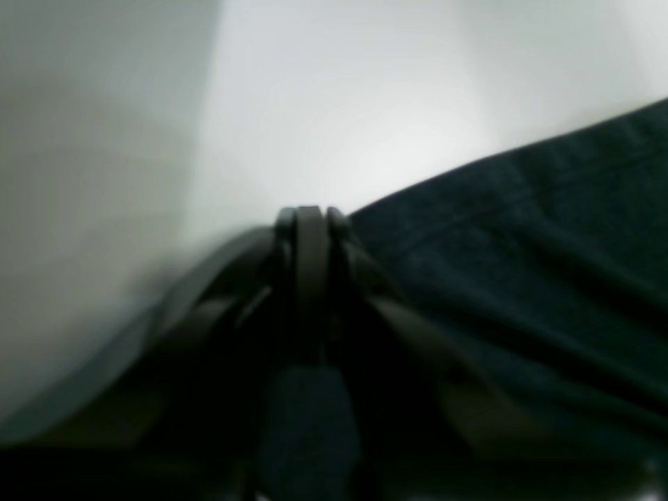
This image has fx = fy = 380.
the point at 593,49 camera distance ... 18.6 centimetres
camera depth of the point at 362,46 ... 14.0 centimetres
Distance (the point at 348,86, the point at 362,46) ... 1.8 centimetres
lens-to-point at 81,179 distance ... 10.1 centimetres
the point at 158,312 depth from viewpoint ... 10.4 centimetres
